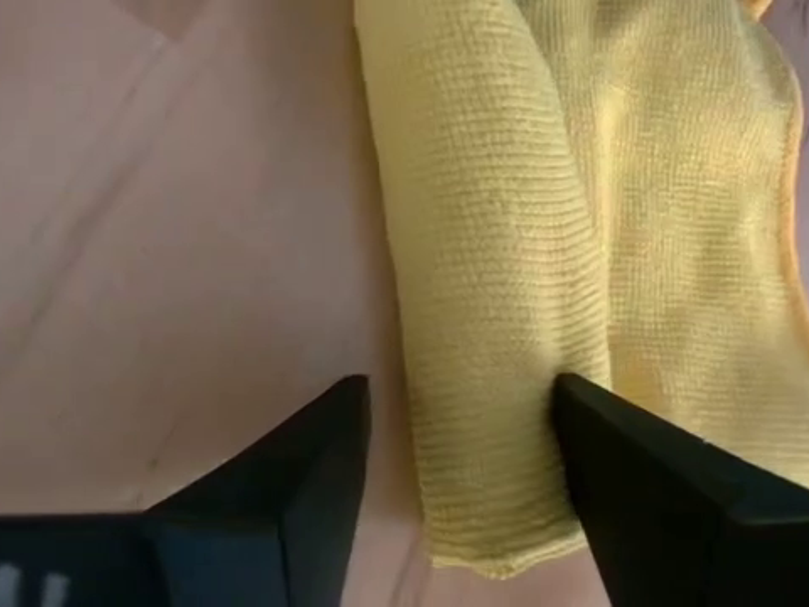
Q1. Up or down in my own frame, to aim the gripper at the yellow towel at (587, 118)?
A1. up

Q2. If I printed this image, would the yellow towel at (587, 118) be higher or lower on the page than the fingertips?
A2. higher

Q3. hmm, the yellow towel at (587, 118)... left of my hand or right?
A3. right

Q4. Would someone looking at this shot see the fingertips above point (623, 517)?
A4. yes

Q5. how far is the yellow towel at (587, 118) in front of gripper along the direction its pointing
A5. 4.1 centimeters

